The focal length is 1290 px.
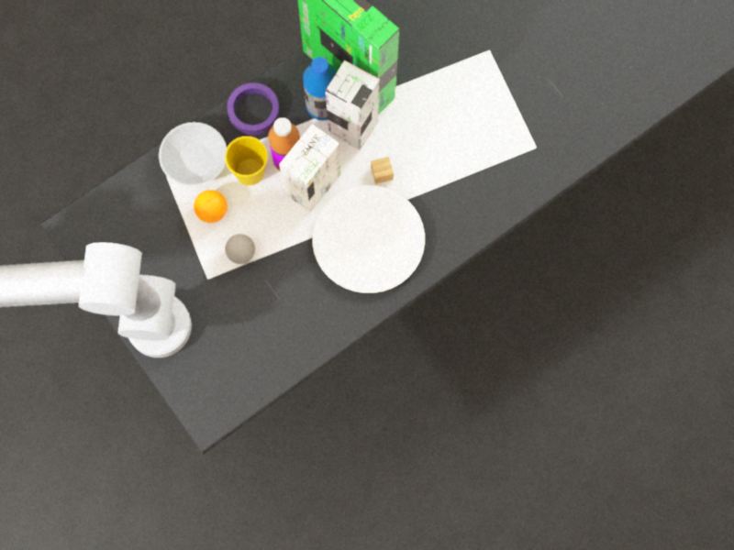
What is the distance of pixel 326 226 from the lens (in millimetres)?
2431

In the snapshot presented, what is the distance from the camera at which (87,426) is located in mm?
2997

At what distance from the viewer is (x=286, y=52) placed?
3.241 m

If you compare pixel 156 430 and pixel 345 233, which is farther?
pixel 156 430

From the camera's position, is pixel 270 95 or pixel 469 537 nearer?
pixel 270 95

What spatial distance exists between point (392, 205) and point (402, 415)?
72.8cm

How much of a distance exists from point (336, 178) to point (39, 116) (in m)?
1.077

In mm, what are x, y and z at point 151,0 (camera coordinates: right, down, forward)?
(-547, -699, 3278)

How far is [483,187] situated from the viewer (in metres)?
2.465

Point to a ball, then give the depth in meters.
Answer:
[239,248], 2.374 meters

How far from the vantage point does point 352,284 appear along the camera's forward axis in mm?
2399

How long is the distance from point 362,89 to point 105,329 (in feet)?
3.561

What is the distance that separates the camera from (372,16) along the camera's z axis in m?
2.219

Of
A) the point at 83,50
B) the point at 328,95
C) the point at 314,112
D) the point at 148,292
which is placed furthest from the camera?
the point at 83,50

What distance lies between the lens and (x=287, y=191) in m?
2.423

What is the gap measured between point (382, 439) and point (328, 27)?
1073 millimetres

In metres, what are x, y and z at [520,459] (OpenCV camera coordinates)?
(0.355, 0.427, 2.980)

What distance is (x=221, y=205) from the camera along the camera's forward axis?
2.402m
